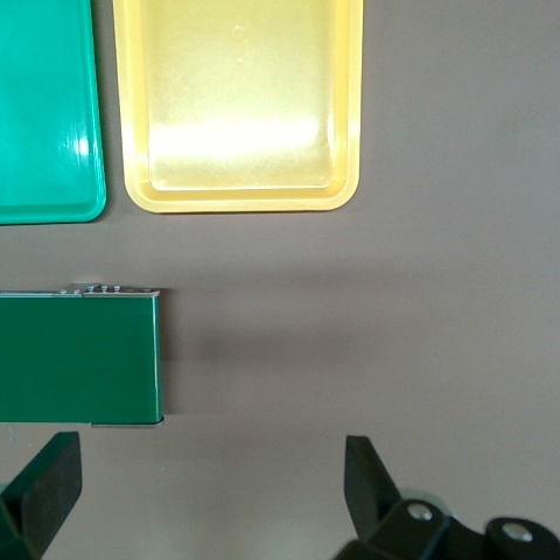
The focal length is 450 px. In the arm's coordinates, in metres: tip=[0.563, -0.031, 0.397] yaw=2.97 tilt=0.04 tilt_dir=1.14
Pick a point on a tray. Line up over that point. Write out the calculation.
Tray: pixel (239, 90)
Spot straight below the gripper: (238, 280)
Offset right in the picture ≈ 0.006 m
Offset up in the picture ≈ 0.221 m
Picture right, in the arm's axes = (cos(yaw), sin(yaw)) = (cos(2.97), sin(2.97)) = (-0.985, 0.171)
Picture up, in the arm's axes = (-sin(yaw), cos(yaw)) = (-0.171, -0.985)
Move = offset right × picture right + offset up × picture up = 0.006 × (-0.985, 0.171) + 0.221 × (-0.171, -0.985) = (-0.044, -0.217) m
Goal = tip + move = (0.563, -0.031) + (-0.044, -0.217) = (0.519, -0.248) m
Length of the move = √((-0.044)² + (-0.217)²) = 0.221 m
Lined up before moving (within 0.02 m)? 0.221 ≥ 0.02, so no
